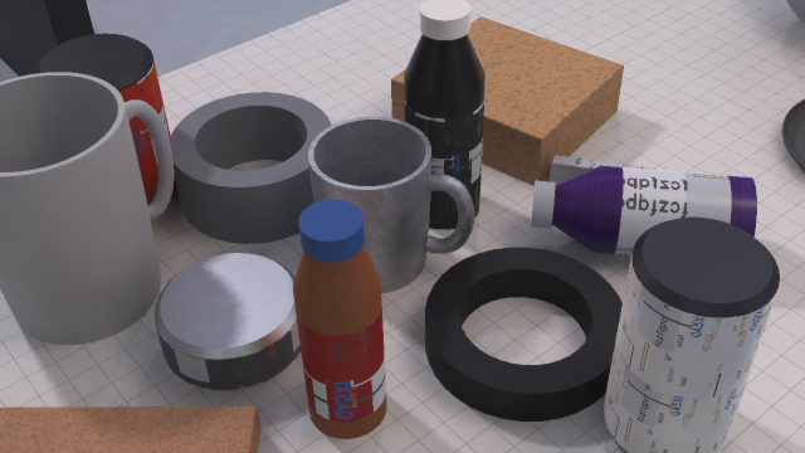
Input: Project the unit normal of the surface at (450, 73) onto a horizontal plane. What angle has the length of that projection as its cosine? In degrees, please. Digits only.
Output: 22
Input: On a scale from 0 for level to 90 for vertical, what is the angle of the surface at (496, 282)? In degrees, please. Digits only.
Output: 90
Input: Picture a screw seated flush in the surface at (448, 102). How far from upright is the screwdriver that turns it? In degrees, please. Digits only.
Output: 88
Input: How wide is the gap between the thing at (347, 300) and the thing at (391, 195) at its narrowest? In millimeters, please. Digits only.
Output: 64
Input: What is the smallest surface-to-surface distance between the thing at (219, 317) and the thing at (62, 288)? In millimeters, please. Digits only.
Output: 19
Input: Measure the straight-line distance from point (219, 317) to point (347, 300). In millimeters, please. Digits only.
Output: 117
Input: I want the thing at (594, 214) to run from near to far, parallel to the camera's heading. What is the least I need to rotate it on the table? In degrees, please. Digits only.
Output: 80
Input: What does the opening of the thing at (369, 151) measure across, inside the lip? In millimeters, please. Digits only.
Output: 67
